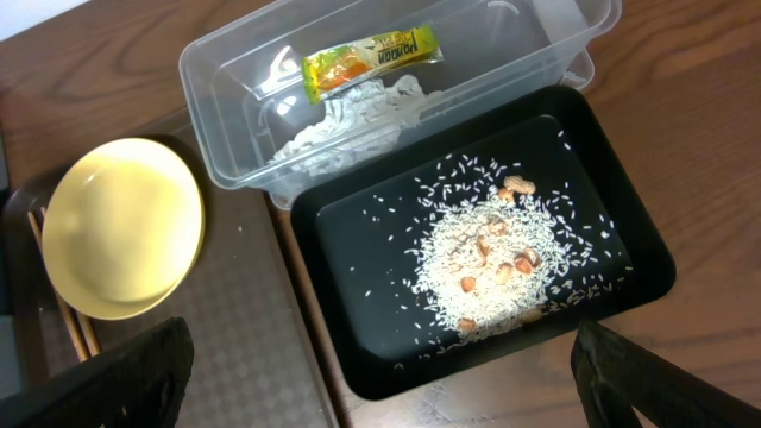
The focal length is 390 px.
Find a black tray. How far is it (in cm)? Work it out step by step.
Position in the image: (540, 132)
Edge pixels: (318, 298), (629, 183)
Apparent size = sqrt((629 - 318)^2 + (298 - 183)^2) = 332 px
True size: about 27.5 cm
Distance = focal length * true size / apparent size = 390 * 27.5 / 332 = 32.3 cm
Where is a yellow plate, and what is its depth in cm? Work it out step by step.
Position in the image: (123, 230)
Edge pixels: (58, 292), (185, 165)
Apparent size = sqrt((185 - 58)^2 + (292 - 165)^2) = 180 px
True size: about 18.6 cm
Distance = focal length * true size / apparent size = 390 * 18.6 / 180 = 40.3 cm
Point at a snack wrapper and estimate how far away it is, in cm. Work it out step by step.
Position in the image: (341, 65)
Edge pixels: (305, 81), (434, 36)
Apparent size = sqrt((434 - 305)^2 + (81 - 36)^2) = 137 px
True size: about 13.2 cm
Distance = focal length * true size / apparent size = 390 * 13.2 / 137 = 37.6 cm
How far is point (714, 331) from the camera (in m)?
0.311
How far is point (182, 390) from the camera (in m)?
0.095
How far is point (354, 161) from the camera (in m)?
0.348
